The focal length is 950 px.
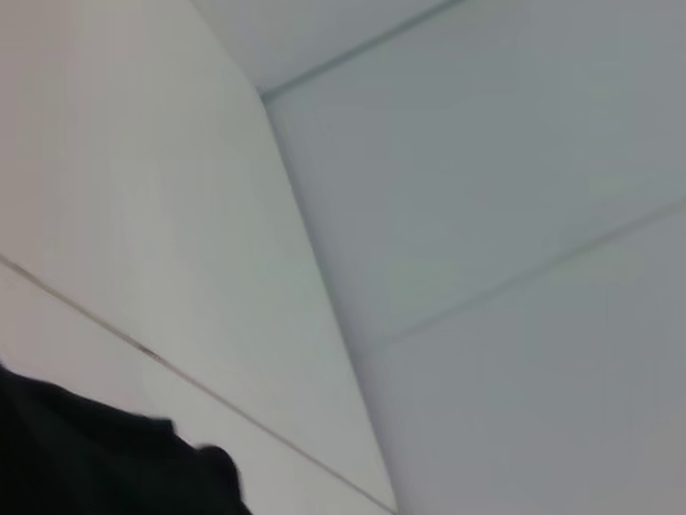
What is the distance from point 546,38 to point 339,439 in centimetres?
55.7

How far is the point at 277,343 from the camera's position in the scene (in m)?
0.800

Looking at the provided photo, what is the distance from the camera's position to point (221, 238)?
2.542 ft

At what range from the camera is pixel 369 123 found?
116.7cm

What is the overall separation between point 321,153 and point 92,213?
2.094ft

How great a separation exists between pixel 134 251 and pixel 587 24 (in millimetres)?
712

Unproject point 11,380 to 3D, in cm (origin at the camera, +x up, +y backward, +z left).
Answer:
(-5.0, -39.8, 13.5)

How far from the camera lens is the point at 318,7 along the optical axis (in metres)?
1.132

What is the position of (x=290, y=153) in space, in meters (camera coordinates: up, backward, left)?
(0.131, -1.190, 0.066)

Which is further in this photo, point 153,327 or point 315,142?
point 315,142

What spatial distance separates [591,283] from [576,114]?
0.207 meters

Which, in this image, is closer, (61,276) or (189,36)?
(61,276)

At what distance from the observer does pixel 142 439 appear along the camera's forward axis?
48.1 cm

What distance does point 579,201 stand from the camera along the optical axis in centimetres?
102.5

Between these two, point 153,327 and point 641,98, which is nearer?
point 153,327

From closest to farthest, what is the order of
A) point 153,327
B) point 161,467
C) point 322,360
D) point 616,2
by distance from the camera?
point 161,467 → point 153,327 → point 322,360 → point 616,2

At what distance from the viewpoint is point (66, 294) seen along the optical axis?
482 millimetres

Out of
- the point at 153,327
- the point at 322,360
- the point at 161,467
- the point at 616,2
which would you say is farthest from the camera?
the point at 616,2

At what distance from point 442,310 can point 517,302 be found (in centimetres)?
8.2

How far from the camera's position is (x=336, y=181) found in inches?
45.26

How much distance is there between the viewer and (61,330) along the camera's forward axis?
461 millimetres

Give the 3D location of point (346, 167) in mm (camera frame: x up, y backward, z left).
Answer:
(110, -1153, -4)

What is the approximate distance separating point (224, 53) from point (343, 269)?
0.290 meters
